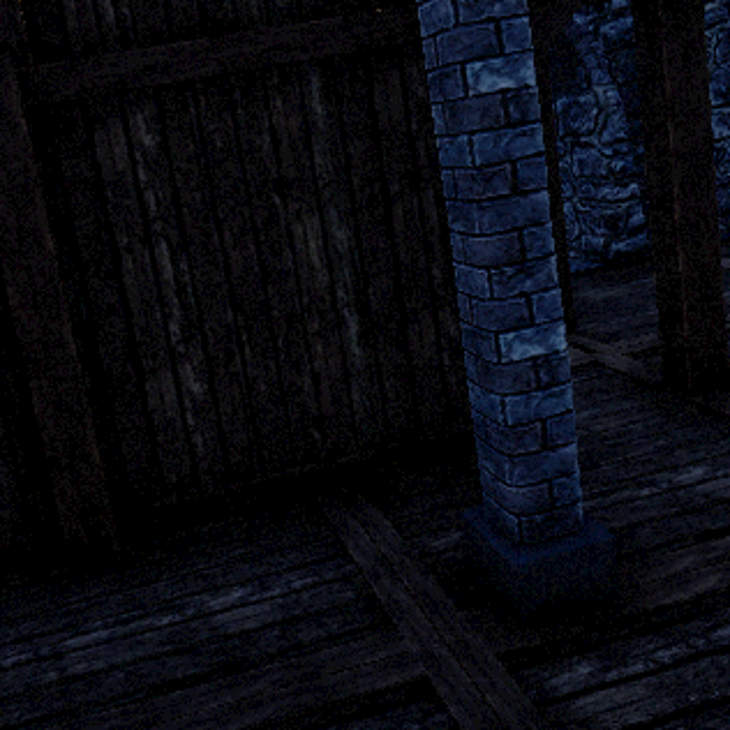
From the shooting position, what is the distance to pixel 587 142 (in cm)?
1019

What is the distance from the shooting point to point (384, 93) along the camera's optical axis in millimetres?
4715

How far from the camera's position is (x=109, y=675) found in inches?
151

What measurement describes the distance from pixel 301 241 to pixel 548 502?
2126 millimetres

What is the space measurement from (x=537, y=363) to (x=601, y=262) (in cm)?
760

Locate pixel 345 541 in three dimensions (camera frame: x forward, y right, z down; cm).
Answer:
(476, -17, 105)

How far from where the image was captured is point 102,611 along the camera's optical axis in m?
4.34

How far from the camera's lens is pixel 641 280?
9791 millimetres

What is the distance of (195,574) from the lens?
4.62m

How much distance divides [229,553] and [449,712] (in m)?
1.82

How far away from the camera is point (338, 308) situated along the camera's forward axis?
16.4ft

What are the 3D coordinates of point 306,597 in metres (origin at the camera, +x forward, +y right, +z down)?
(4.33, -0.37, 1.26)

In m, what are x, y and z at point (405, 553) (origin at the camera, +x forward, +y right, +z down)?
(4.59, 0.18, 1.06)

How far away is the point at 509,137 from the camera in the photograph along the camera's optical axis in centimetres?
333

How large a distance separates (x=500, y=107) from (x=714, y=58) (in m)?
8.72

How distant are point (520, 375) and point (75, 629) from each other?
283 cm

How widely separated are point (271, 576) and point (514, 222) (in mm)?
2501

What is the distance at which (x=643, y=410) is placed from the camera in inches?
244
